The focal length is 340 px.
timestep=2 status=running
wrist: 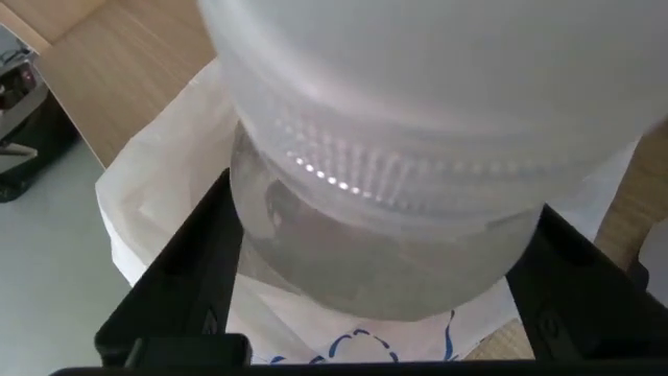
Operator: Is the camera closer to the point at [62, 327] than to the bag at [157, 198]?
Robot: nope
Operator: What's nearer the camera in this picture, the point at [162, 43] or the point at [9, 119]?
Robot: point at [162, 43]
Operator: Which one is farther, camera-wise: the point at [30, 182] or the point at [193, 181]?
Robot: point at [30, 182]
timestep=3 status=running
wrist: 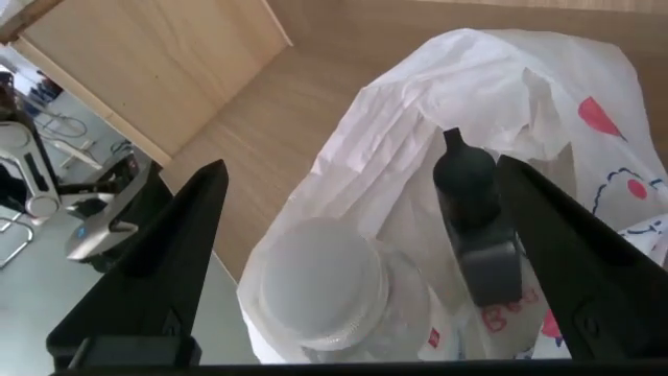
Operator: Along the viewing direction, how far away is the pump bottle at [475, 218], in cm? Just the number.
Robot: 18.9
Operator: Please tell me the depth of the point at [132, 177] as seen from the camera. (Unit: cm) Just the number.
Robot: 152.3
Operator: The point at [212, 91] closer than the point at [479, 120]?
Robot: nope
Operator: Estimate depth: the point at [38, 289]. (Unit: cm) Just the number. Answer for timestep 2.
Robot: 105.0
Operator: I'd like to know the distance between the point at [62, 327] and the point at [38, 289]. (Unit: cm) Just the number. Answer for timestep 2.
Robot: 17.2
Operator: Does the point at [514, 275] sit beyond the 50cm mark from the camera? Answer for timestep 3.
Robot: nope
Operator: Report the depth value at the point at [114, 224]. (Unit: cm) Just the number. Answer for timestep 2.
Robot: 19.5
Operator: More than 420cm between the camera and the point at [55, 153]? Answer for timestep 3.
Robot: nope
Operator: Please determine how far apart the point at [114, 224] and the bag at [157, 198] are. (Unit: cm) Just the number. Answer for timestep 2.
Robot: 2.9
